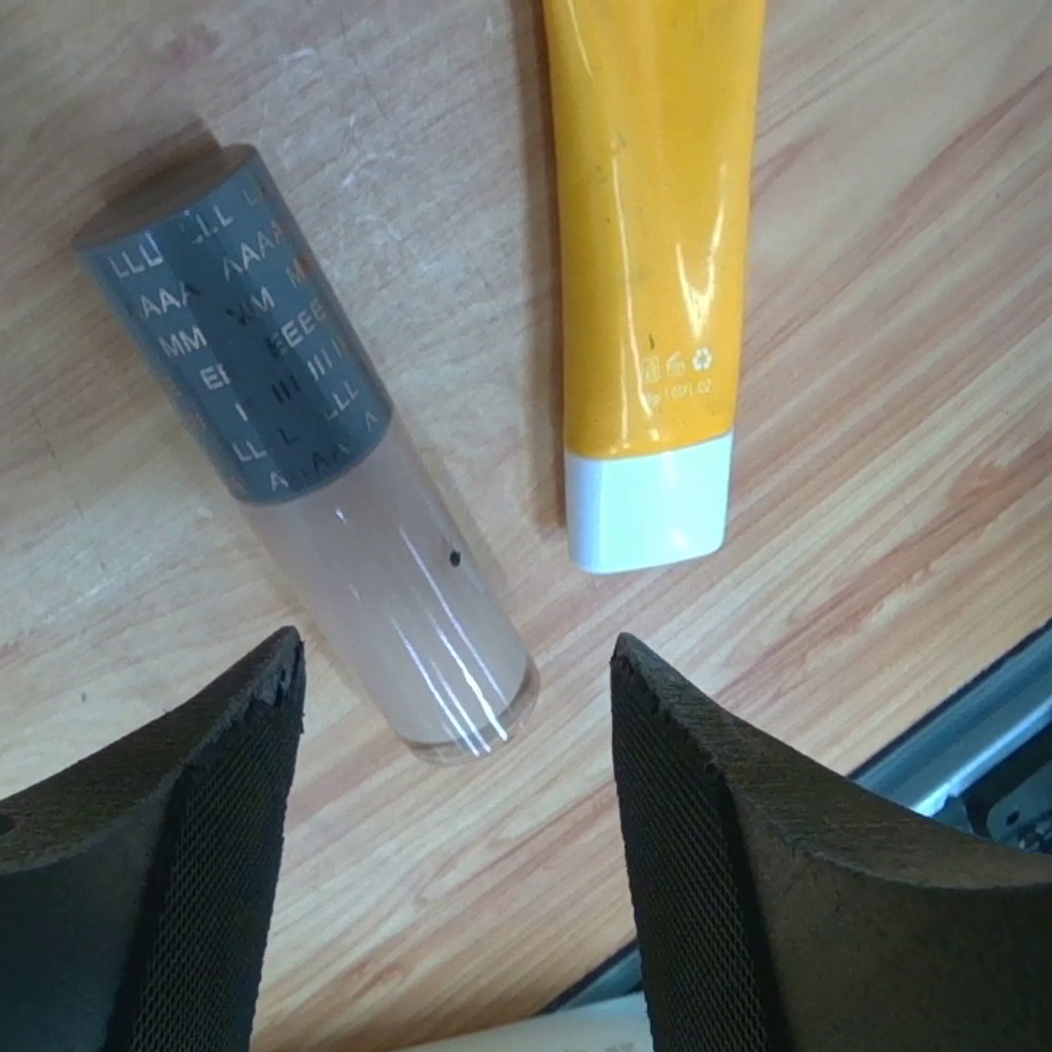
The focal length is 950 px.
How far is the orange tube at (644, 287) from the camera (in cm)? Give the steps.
Physical span ≈ 3.4 cm
Edges: (561, 287), (745, 287)
Apparent span = 745 - 561 = 184 px
Depth = focal length · physical span / apparent span = 950 · 3.4 / 184 = 17.6 cm
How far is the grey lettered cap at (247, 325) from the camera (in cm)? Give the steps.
Physical span ≈ 2.8 cm
Edges: (161, 381), (323, 277)
Apparent span = √((323 - 161)² + (381 - 277)²) = 193 px
Depth = focal length · physical span / apparent span = 950 · 2.8 / 193 = 13.8 cm
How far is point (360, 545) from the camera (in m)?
0.156
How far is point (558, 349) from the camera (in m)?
0.186
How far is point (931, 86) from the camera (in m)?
0.191
